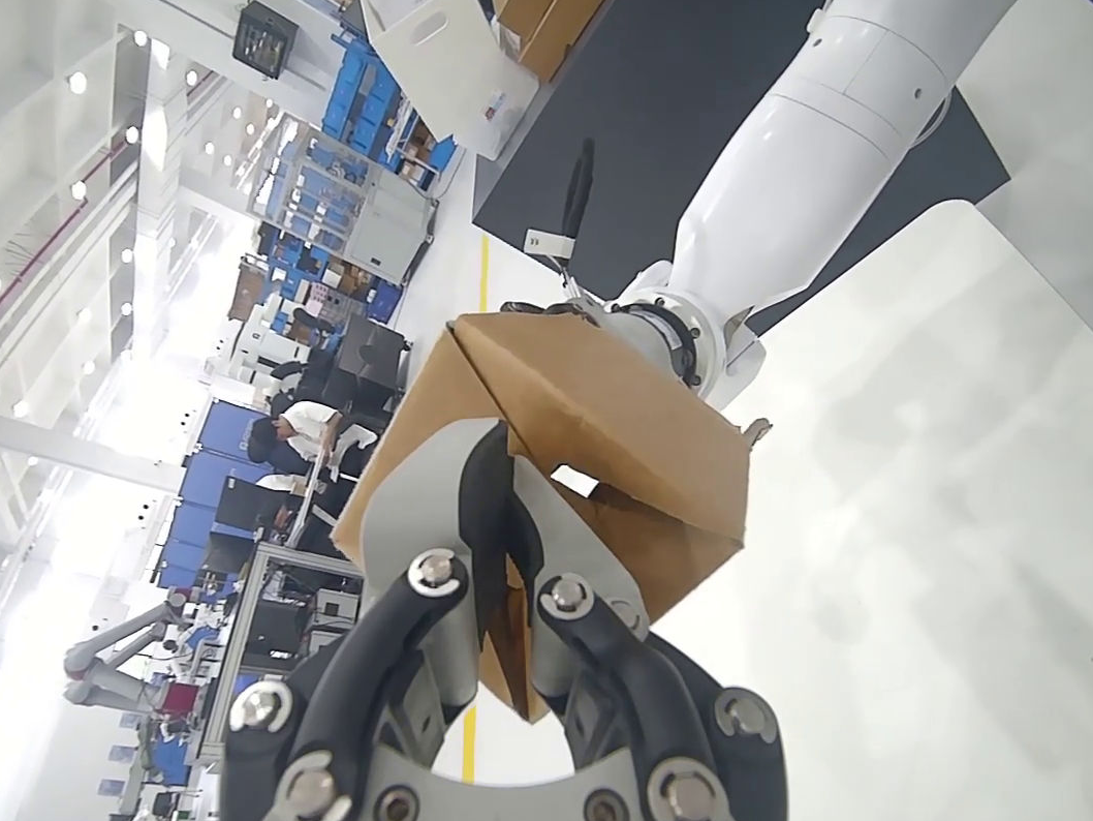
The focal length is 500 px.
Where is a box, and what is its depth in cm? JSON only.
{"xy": [428, 26], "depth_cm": 84.9}
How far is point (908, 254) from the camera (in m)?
0.462
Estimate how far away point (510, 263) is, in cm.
335.7
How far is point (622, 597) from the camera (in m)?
0.091
